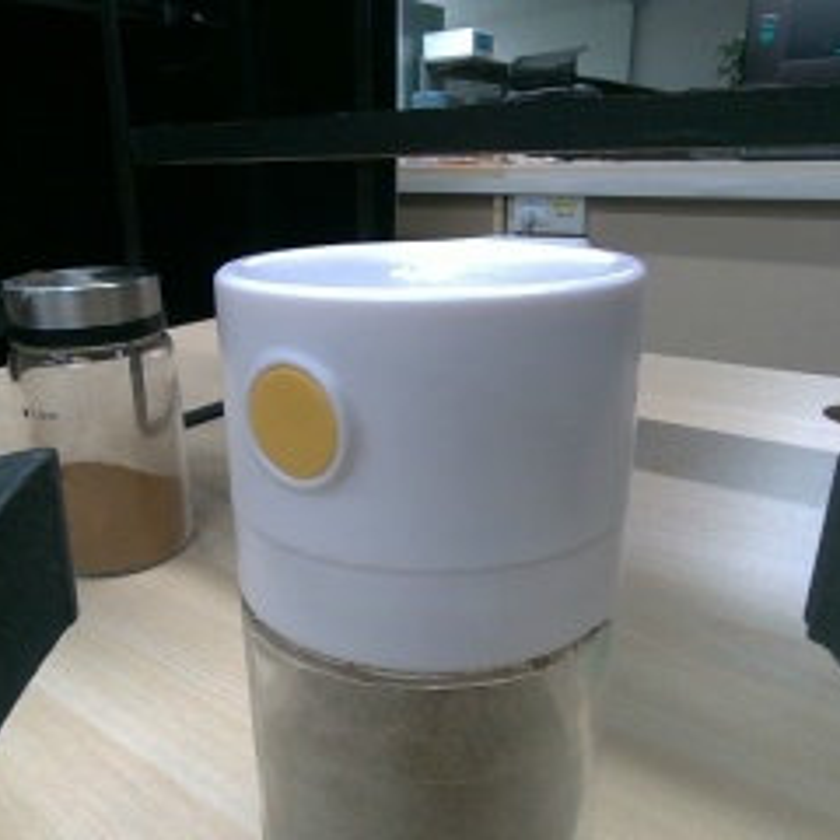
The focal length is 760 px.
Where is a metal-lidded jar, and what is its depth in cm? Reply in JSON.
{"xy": [99, 421], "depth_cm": 29.2}
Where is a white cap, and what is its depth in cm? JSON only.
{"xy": [432, 460], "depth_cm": 8.8}
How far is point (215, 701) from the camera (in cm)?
22.8
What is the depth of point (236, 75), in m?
1.552
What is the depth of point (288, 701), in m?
0.107
